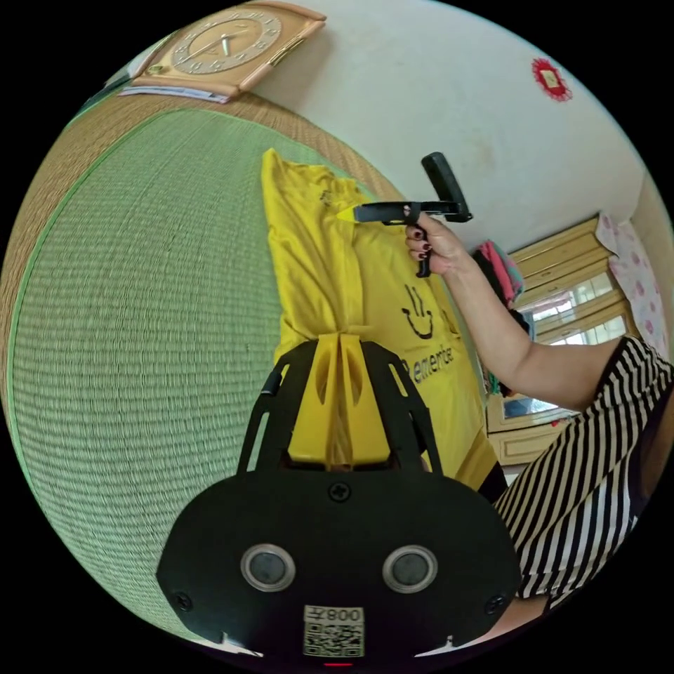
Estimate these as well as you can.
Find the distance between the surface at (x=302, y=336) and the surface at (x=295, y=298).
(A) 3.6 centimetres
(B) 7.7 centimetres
A
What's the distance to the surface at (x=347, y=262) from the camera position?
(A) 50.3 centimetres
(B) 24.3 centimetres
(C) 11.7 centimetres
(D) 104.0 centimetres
B
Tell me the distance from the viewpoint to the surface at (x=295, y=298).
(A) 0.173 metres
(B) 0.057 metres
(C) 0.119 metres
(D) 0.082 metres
A
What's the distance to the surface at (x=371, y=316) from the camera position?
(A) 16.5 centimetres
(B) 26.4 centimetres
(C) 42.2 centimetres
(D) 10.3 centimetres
B
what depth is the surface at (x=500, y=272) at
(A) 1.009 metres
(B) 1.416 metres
A
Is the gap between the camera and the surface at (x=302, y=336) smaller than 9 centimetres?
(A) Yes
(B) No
B
